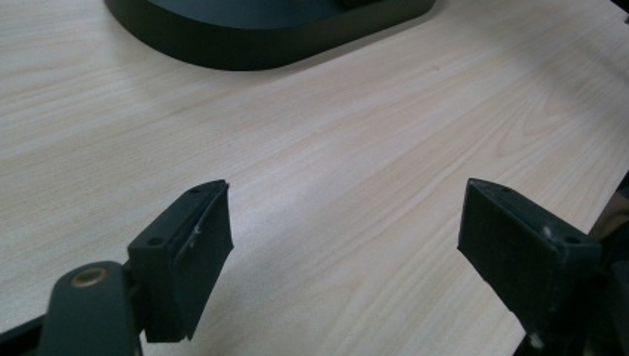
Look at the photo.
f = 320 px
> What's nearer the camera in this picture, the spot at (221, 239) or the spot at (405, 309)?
From the camera's viewpoint, the closer of the spot at (221, 239) and the spot at (405, 309) is the spot at (221, 239).
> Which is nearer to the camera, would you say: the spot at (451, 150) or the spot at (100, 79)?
Between the spot at (100, 79) and the spot at (451, 150), the nearer to the camera turns out to be the spot at (100, 79).
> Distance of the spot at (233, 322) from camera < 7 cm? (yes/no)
No
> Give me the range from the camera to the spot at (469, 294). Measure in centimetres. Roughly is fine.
The spot at (469, 294) appears at a camera distance of 16 cm.
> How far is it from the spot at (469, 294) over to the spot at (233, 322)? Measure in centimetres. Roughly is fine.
The straight-line distance between the spot at (469, 294) and the spot at (233, 322) is 11 cm.
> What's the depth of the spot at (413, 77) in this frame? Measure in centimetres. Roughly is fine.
From where the picture was taken, the spot at (413, 77) is about 23 cm away.
